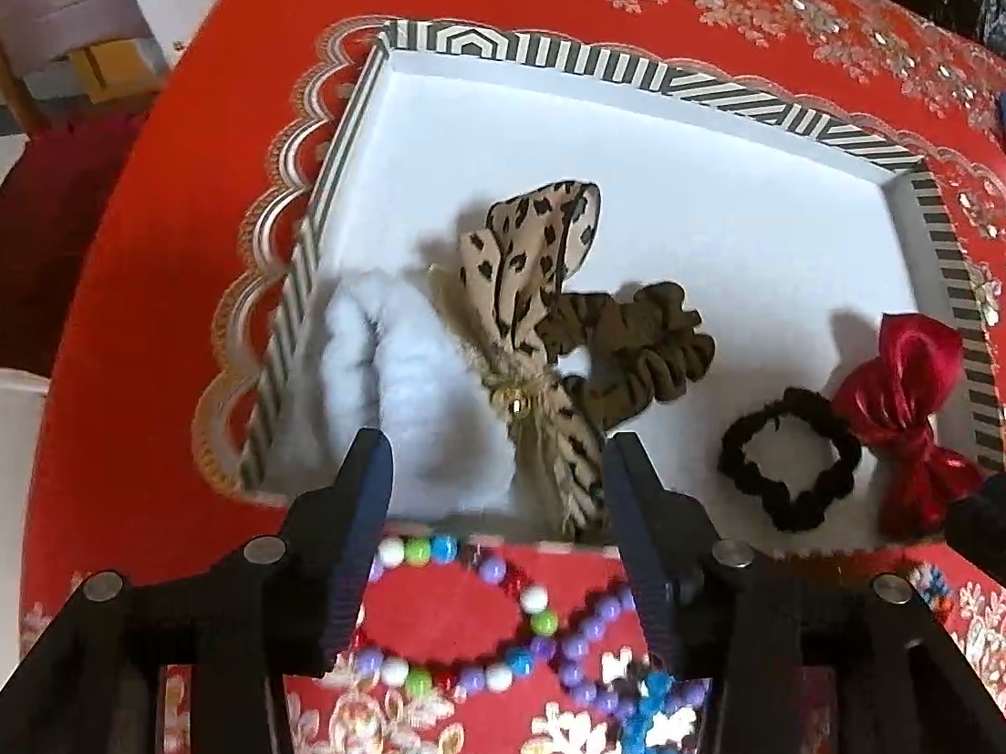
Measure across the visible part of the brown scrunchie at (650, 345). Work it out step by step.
True size ≈ 4.4 cm
Opposite edges: (602, 293), (654, 400)
Size in pixels = √((654 − 602)² + (400 − 293)²) = 119 px
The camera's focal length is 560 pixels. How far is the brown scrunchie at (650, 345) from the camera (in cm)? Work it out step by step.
Distance = focal length × true size ÷ size in pixels = 560 × 4.4 ÷ 119 = 20.7 cm
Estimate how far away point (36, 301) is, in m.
0.510
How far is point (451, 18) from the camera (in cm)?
31.0
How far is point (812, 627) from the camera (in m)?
0.062
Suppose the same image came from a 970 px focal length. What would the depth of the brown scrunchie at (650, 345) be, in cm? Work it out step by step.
Distance = focal length × true size ÷ size in pixels = 970 × 4.4 ÷ 119 = 35.9 cm
